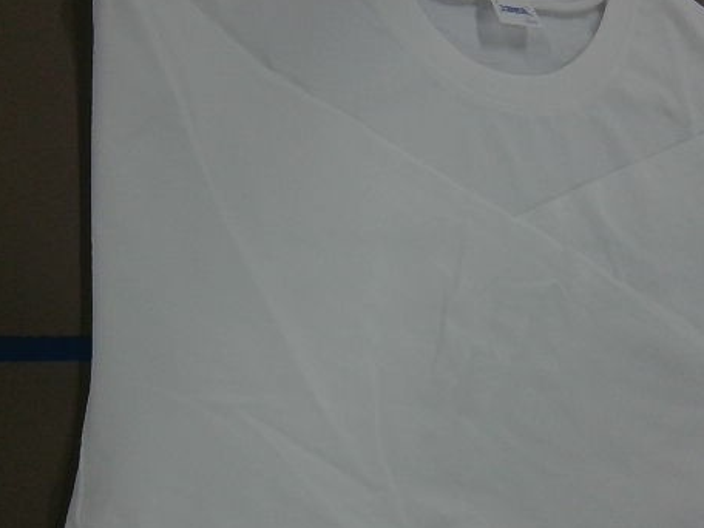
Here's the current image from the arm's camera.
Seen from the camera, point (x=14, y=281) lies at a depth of 28.5 centimeters.
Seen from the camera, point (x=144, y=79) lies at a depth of 32.7 centimeters.
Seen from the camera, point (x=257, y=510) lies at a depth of 29.5 centimeters.
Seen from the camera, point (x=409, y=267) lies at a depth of 35.3 centimeters.
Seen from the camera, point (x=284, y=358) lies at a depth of 31.7 centimeters.
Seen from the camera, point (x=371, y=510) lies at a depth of 31.3 centimeters.
